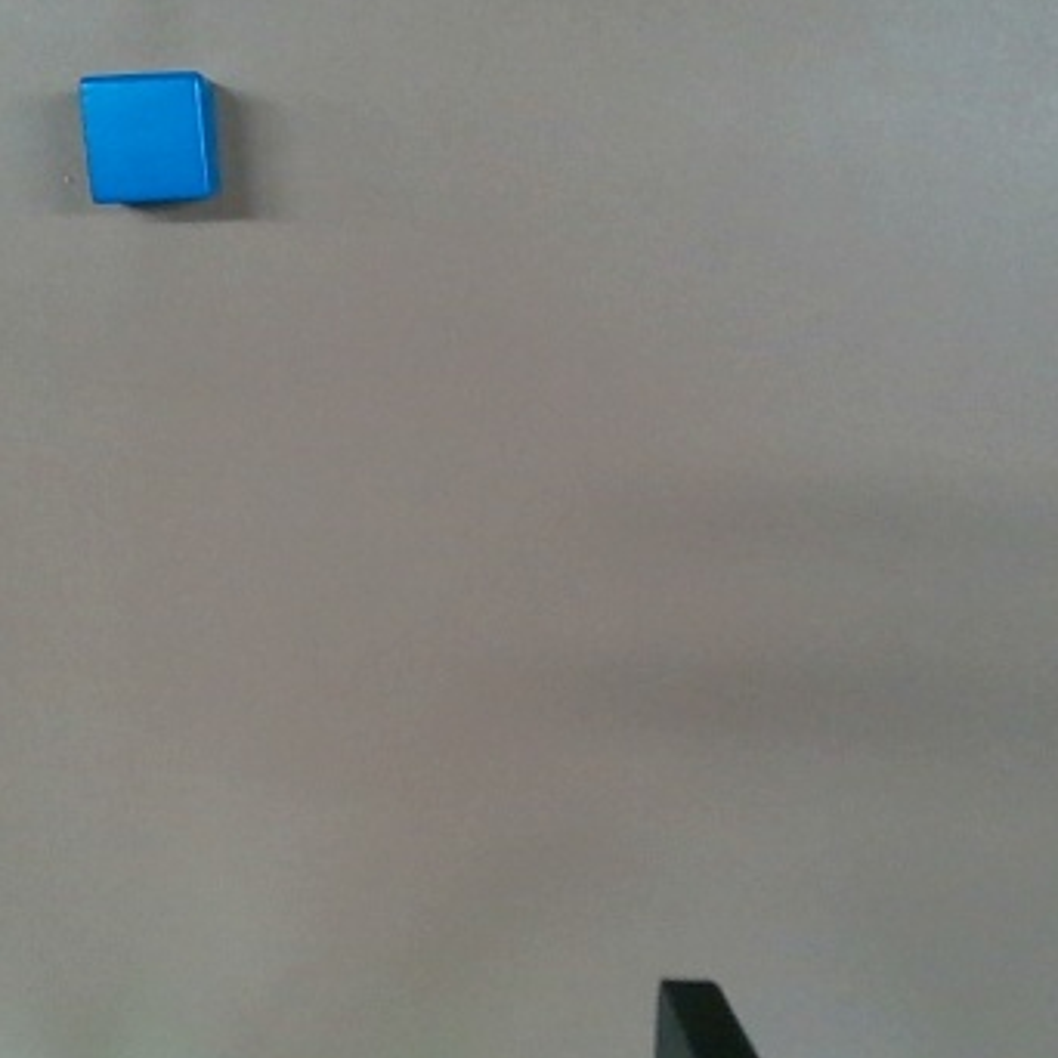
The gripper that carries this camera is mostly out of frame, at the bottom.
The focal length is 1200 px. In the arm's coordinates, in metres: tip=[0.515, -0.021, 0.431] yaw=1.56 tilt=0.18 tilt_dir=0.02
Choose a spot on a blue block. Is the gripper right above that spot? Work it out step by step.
Blue block: pixel (146, 119)
Where the gripper would land: (360, 428)
Gap right in the picture: about -0.084 m
Gap up in the picture: about 0.139 m
Picture right, in the arm's axes = (cos(yaw), sin(yaw)) = (cos(1.56), sin(1.56)) = (0.011, 1.000)
Picture up, in the arm's axes = (-sin(yaw), cos(yaw)) = (-1.000, 0.011)
Move = gap right * picture right + gap up * picture up = -0.084 * (0.011, 1.000) + 0.139 * (-1.000, 0.011) = (-0.140, -0.082) m
Goal = tip + move = (0.515, -0.021) + (-0.140, -0.082) = (0.375, -0.103) m
Length of the move = sqrt((-0.140)^2 + (-0.082)^2) = 0.162 m
Lined up (within 0.02 m)? 0.162 >= 0.02, so no
